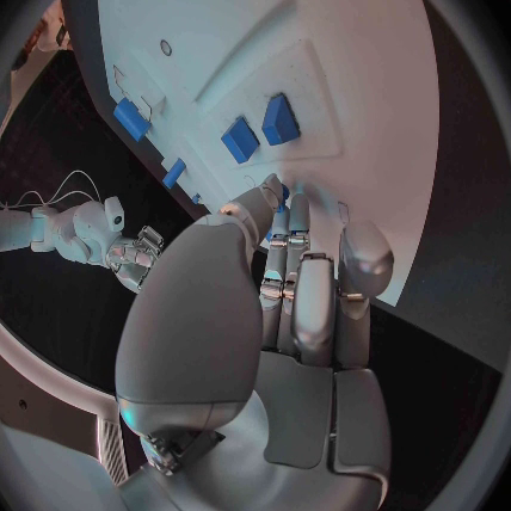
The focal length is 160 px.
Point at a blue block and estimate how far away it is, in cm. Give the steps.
Pixel: (240, 141)
Opposite edges: (231, 127), (250, 154)
Apparent size = sqrt((250 - 231)^2 + (154 - 127)^2) = 33 px
Actual size: about 2.0 cm
Distance from the camera = focal length * actual size / apparent size = 160 * 2.0 / 33 = 9.7 cm
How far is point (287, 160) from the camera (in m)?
0.11
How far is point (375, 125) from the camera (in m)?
0.06
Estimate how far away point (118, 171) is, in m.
0.53
